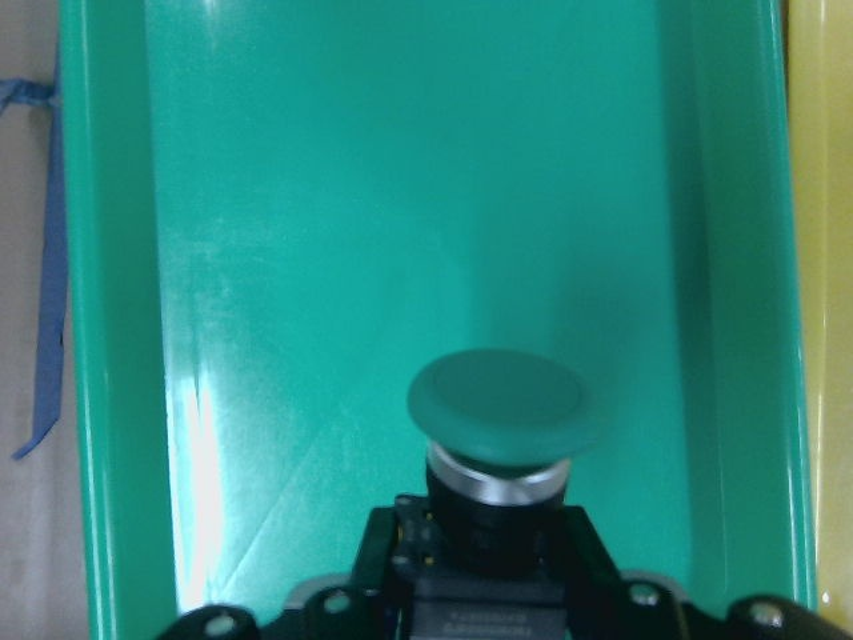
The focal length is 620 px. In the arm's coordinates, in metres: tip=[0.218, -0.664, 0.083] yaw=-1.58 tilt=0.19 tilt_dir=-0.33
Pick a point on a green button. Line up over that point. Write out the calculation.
Green button: pixel (501, 407)
Spot straight below the gripper: (449, 485)
Gap right in the image ~ 0.004 m
Gap up in the image ~ 0.037 m
Image right, in the arm's axes = (cos(yaw), sin(yaw)) = (cos(-1.58), sin(-1.58)) = (-0.009, -1.000)
Image up, in the arm's axes = (-sin(yaw), cos(yaw)) = (1.000, -0.009)
Move = gap right * image right + gap up * image up = 0.004 * (-0.009, -1.000) + 0.037 * (1.000, -0.009) = (0.037, -0.004) m
Target = tip + move = (0.218, -0.664) + (0.037, -0.004) = (0.255, -0.668) m
Length of the move = sqrt(0.037**2 + (-0.004)**2) = 0.037 m
Lined up before moving (within 0.02 m)? 0.037 >= 0.02, so no
